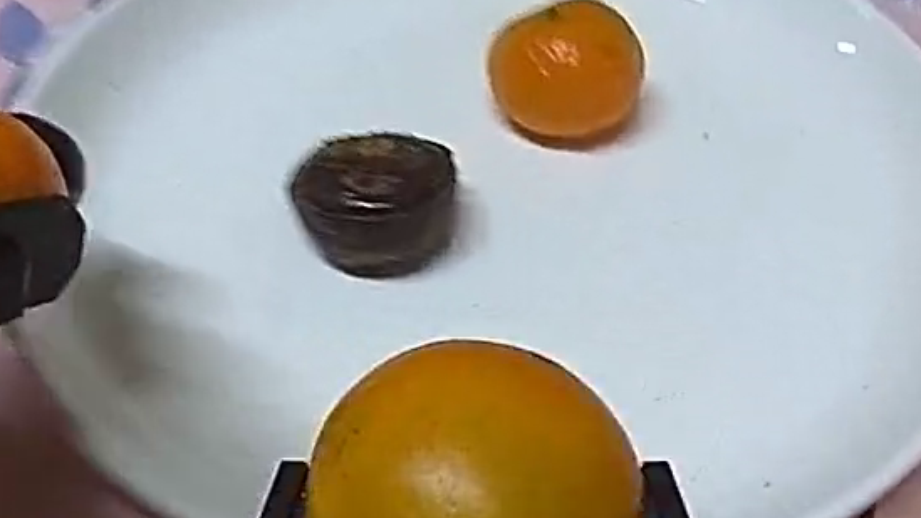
Looking at the dark brown fruit located at (373, 198), how wide is it, in m? A rough figure will do. Leave out the unit.
0.04
Tell me how far it is between the small orange fruit located at (475, 485) and the dark brown fruit located at (373, 198). Measure in m. A rough figure will do. Leave out the unit.
0.15
Camera-wise, the small orange fruit located at (475, 485) or the dark brown fruit located at (373, 198), which is closer?
small orange fruit
From this vantage point, how far off is the white plate located at (774, 274), in m? A rough figure will do. Leave out the unit.
0.26
